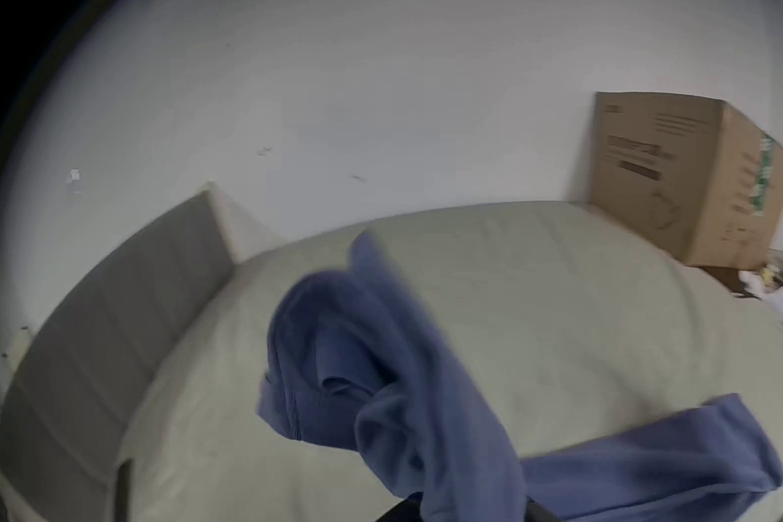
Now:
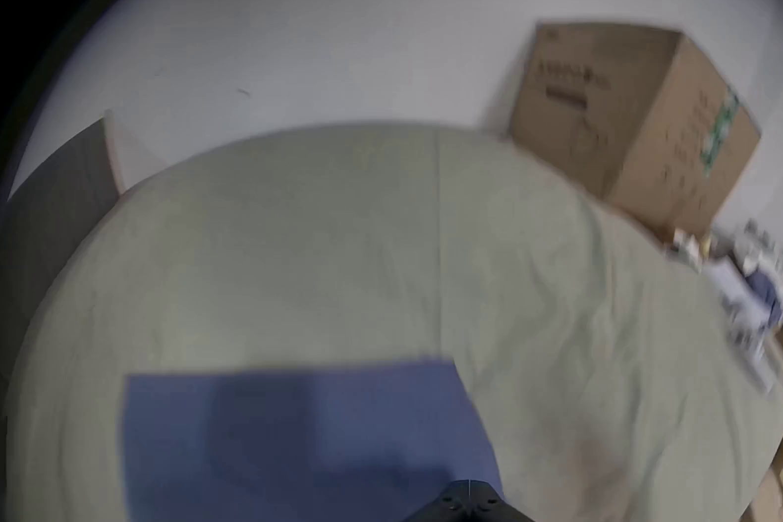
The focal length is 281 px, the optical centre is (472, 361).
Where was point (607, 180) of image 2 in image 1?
[686, 246]
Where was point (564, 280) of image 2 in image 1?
[680, 351]
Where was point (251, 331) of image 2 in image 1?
[525, 404]
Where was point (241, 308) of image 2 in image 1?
[507, 389]
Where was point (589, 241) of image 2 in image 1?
[687, 312]
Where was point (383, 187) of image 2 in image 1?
[546, 288]
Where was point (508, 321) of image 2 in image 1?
[659, 385]
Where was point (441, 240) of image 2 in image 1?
[607, 333]
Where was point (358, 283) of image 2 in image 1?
[576, 370]
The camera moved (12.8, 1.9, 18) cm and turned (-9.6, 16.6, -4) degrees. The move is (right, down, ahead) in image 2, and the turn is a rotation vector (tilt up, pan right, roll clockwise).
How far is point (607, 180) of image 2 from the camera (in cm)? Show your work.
Same point in image 1: (686, 246)
Lens distortion: too large to triangulate
Estimated depth ≈ 50.7 cm
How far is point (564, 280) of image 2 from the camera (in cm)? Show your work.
Same point in image 1: (680, 351)
Lens distortion: too large to triangulate
Estimated depth ≈ 29.2 cm
